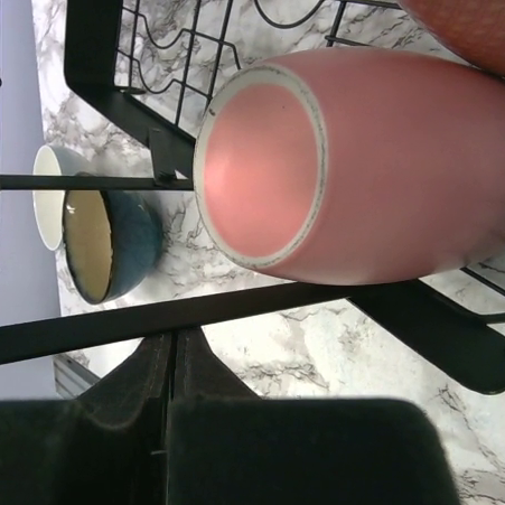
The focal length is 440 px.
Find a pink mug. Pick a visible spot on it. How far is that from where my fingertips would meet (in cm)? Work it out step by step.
Where the fingertips would meet: at (181, 326), depth ≈ 14.9 cm
Pink mug: at (355, 165), depth ≈ 10.8 cm
Forward = object depth - fingertip depth = 10.8 - 14.9 = -4.1 cm
Right of the fingertips ≈ 4.5 cm
Down from the fingertips ≈ -4.5 cm
Total distance = sqrt(forward^2 + right^2 + down^2) = sqrt((-4.1)^2 + 4.5^2 + (-4.5)^2) = 7.6 cm
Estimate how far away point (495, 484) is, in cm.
20.3
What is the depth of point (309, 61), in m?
0.117
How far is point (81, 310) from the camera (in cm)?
64.6
